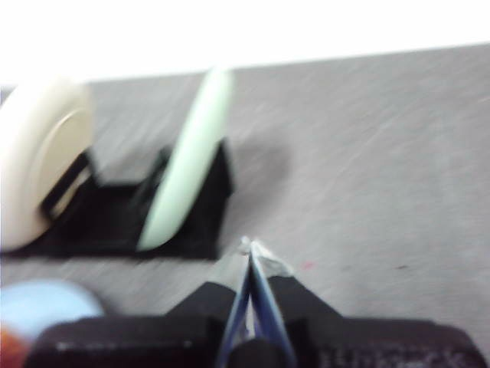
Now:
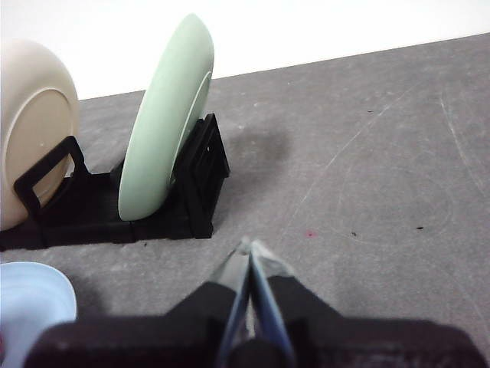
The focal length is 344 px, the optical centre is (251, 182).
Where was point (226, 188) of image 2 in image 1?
[232, 207]
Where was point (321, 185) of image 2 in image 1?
[320, 212]
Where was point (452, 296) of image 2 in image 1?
hidden
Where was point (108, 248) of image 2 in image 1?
[124, 266]
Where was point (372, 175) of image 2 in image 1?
[368, 205]
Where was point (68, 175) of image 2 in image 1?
[82, 182]
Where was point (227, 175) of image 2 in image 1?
[233, 194]
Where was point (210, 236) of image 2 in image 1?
[218, 259]
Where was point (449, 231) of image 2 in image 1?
[432, 273]
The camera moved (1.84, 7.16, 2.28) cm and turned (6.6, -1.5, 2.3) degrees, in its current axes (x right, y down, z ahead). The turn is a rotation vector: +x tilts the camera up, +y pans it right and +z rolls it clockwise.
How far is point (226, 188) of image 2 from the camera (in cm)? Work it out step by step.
Same point in image 1: (232, 207)
Lens distortion: small
Without the rotation = (232, 207) rotated by (-6.6, 1.5, -2.3) degrees = (243, 248)
Shift in y = 248 - 188 = 60 px
Pixels from centre = 248 - 182 = 66 px
Depth = (focal length · move down - pixels from centre · move ahead) / shift = (344 · 7.16 - 66 · 2.28) / 60 = (2463.04 - 150.48) / 60 = 2312.56 / 60 = 38.5 cm
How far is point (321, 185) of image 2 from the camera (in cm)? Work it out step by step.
Same point in image 1: (320, 212)
Lens distortion: small
Without the rotation = (320, 212) rotated by (-6.6, 1.5, -2.3) degrees = (333, 250)
Shift in y = 250 - 185 = 65 px
Pixels from centre = 250 - 182 = 68 px
Depth = (focal length · move down - pixels from centre · move ahead) / shift = (344 · 7.16 - 68 · 2.28) / 65 = (2463.04 - 155.04) / 65 = 2308 / 65 = 35.5 cm
